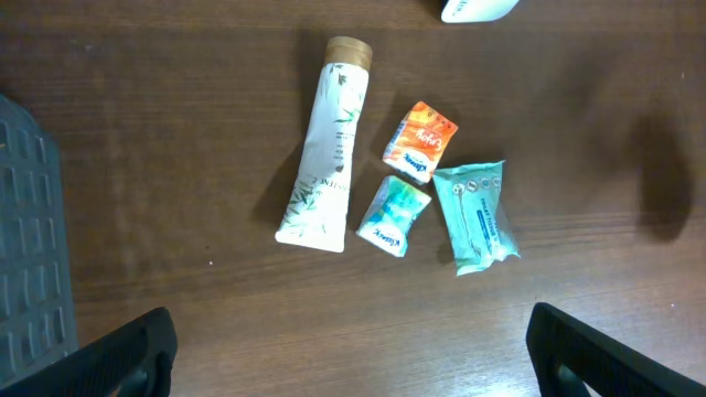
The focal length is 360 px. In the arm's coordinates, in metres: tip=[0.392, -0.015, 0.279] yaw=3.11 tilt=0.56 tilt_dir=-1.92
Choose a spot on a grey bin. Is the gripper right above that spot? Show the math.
Grey bin: at (38, 320)
Going straight down, the gripper lands at: (299, 251)
Offset right in the picture ≈ -0.195 m
Offset up in the picture ≈ -0.046 m
Picture right, in the arm's axes = (cos(yaw), sin(yaw)) = (cos(3.11), sin(3.11)) = (-1.000, 0.032)
Picture up, in the arm's axes = (-sin(yaw), cos(yaw)) = (-0.032, -1.000)
Move = offset right × picture right + offset up × picture up = -0.195 × (-1.000, 0.032) + (-0.046) × (-0.032, -1.000) = (0.196, 0.040) m
Target = tip + move = (0.392, -0.015) + (0.196, 0.040) = (0.588, 0.025) m
Distance to move = √(0.196² + 0.040²) = 0.200 m
Lined up (within 0.02 m)? 0.200 ≥ 0.02, so no
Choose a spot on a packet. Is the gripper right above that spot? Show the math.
Packet: at (467, 183)
Going straight down, the gripper lands at: (299, 251)
Offset right in the picture ≈ 0.177 m
Offset up in the picture ≈ 0.074 m
Picture right, in the arm's axes = (cos(yaw), sin(yaw)) = (cos(3.11), sin(3.11)) = (-1.000, 0.032)
Picture up, in the arm's axes = (-sin(yaw), cos(yaw)) = (-0.032, -1.000)
Move = offset right × picture right + offset up × picture up = 0.177 × (-1.000, 0.032) + 0.074 × (-0.032, -1.000) = (-0.179, -0.068) m
Target = tip + move = (0.392, -0.015) + (-0.179, -0.068) = (0.213, -0.083) m
Distance to move = √((-0.179)² + (-0.068)²) = 0.191 m
Lined up (within 0.02 m)? 0.191 ≥ 0.02, so no
